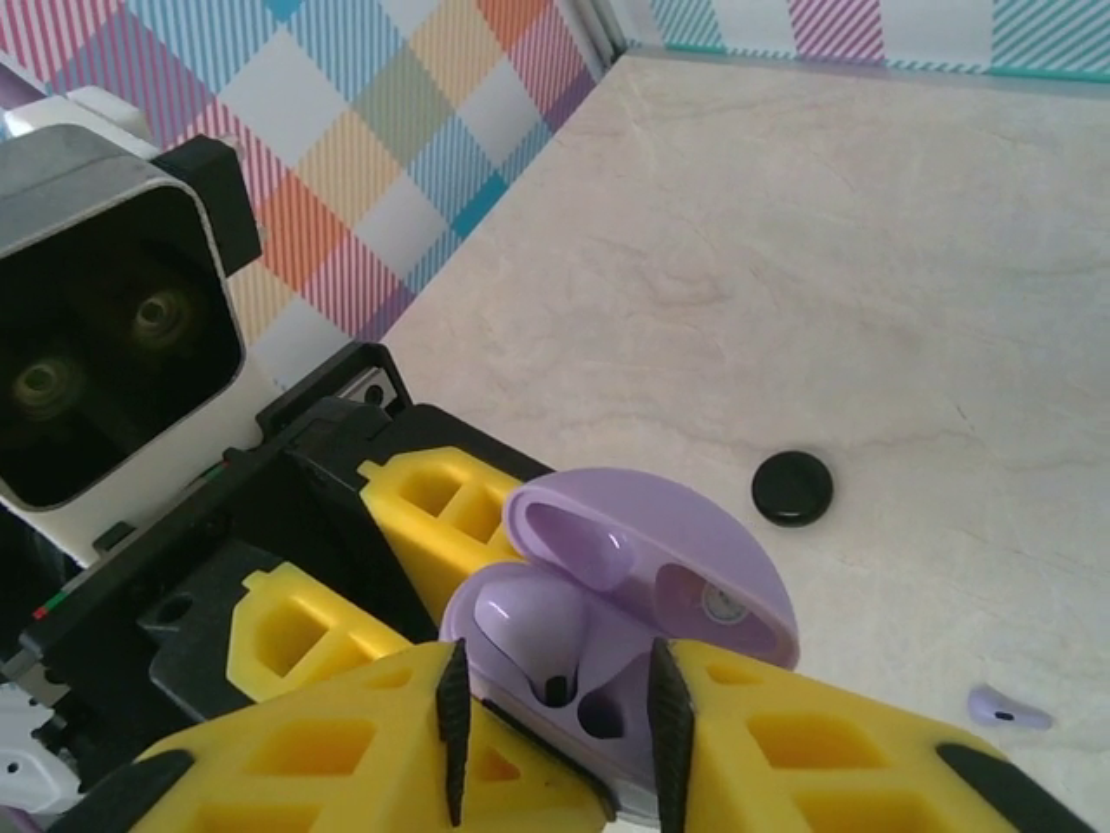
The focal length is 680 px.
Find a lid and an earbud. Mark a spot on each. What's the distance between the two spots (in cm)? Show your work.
Lid: pixel (633, 537), depth: about 9.7 cm
Earbud: pixel (533, 616), depth: about 9.8 cm
Difference in the image plane: about 1.9 cm
Depth difference = 9.8 - 9.7 = 0.1 cm
Straight-line distance = sqrt(difference in the image plane^2 + depth difference^2) = sqrt(1.9^2 + 0.1^2) = 1.9 cm
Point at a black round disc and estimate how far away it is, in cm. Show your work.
Position in the image: (791, 485)
Edge pixels: (751, 489), (833, 489)
Size in the image = 833 - 751 = 82 px
Actual size: about 4.8 cm
Distance from the camera = focal length * actual size / size in the image = 680 * 4.8 / 82 = 39.8 cm
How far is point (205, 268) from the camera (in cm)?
10.1
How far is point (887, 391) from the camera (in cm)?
43.8
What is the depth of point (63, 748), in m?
0.12
